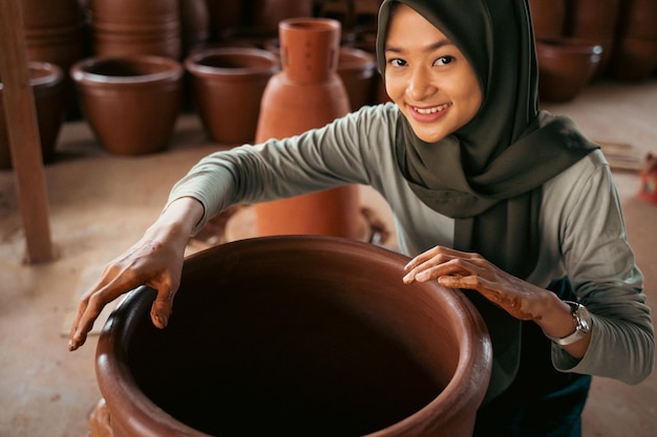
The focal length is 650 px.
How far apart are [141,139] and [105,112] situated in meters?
0.23

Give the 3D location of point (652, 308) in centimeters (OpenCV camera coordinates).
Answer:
(112, 31, 226)

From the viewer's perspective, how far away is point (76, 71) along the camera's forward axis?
351 cm

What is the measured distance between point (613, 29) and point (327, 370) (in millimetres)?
4717

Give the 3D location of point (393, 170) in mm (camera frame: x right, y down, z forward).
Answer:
(142, -106, 1435)

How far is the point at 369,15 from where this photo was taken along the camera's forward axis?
4984 mm

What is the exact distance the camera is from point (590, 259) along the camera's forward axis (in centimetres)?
120

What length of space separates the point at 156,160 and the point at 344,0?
209 centimetres

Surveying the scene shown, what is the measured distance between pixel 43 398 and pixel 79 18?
2.72 m

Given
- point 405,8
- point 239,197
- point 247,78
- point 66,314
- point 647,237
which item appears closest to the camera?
point 405,8

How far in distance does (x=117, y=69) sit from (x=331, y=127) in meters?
2.72

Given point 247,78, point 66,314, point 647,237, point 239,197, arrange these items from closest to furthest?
point 239,197 < point 66,314 < point 647,237 < point 247,78

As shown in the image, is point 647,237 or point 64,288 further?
point 647,237

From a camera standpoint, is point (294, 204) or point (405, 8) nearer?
point (405, 8)

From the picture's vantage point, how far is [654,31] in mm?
5035

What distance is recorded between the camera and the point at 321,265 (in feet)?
3.95

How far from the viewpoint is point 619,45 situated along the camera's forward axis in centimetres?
518

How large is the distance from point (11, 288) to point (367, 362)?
164 centimetres

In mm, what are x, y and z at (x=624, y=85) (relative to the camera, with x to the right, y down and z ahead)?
(2353, -1058, 5172)

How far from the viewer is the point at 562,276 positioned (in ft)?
4.79

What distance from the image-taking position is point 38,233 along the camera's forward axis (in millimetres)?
2504

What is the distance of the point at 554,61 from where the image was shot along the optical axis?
4520 mm

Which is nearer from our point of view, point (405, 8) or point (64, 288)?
point (405, 8)
